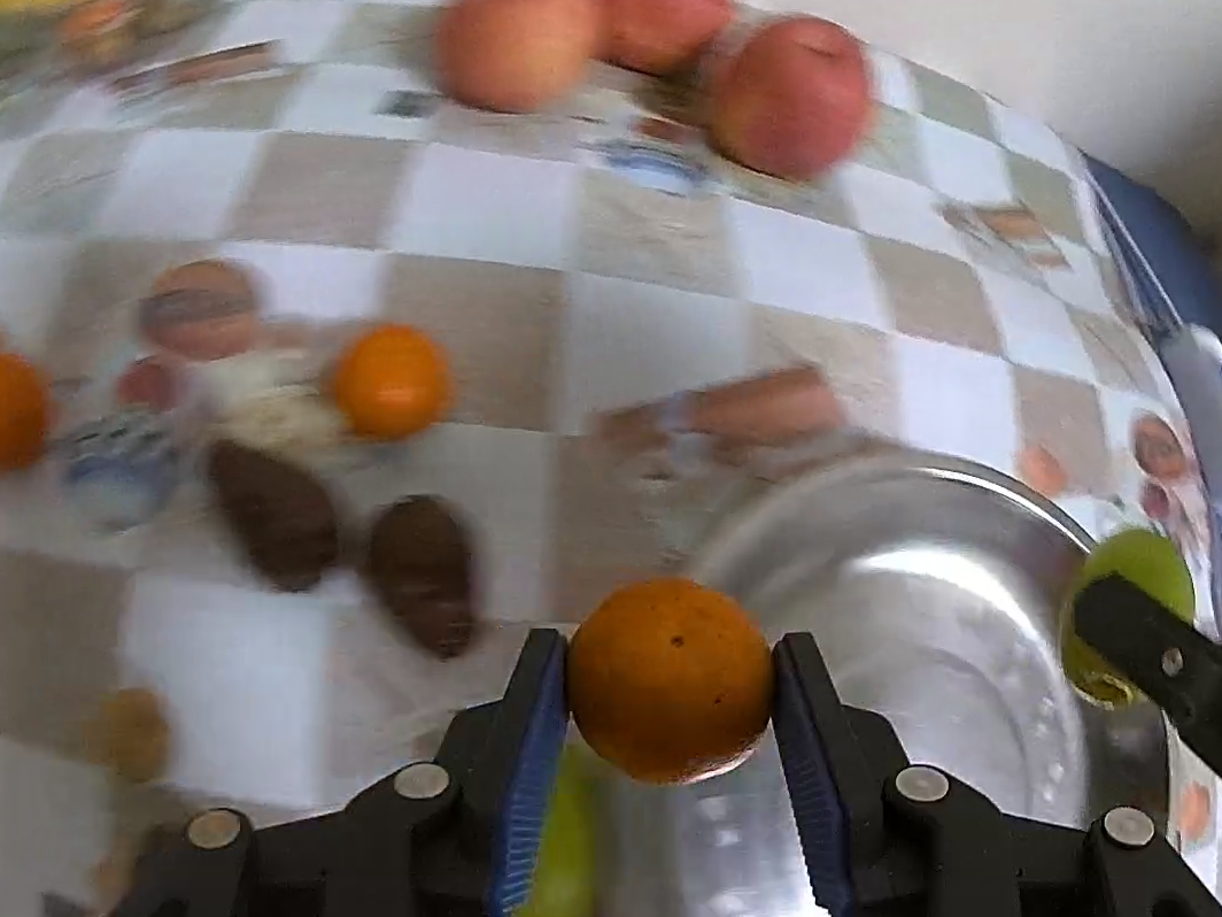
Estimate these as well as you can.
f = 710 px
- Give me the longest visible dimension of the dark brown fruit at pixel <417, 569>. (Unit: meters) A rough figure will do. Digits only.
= 0.04
